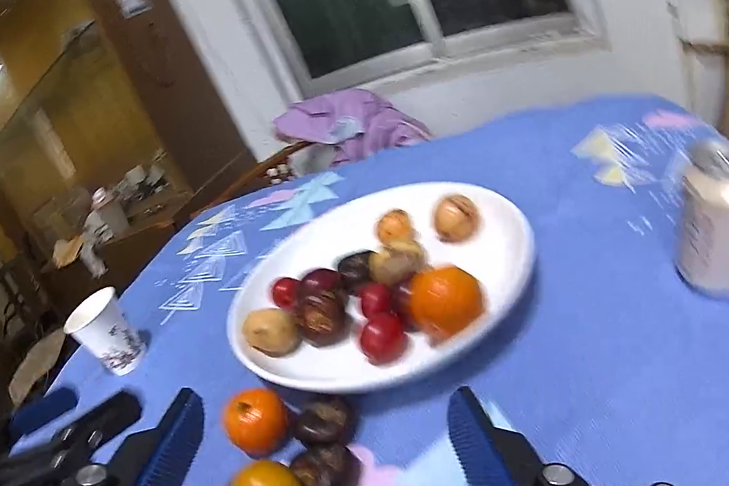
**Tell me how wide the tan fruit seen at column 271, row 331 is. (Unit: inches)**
1.7 in

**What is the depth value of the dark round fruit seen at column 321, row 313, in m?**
0.298 m

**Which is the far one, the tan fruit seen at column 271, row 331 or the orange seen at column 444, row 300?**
the tan fruit

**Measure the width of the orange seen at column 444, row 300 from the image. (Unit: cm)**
4.4 cm

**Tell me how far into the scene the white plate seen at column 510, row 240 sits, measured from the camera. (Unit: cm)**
29.5 cm

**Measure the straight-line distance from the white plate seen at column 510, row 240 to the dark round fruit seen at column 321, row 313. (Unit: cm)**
15.8 cm

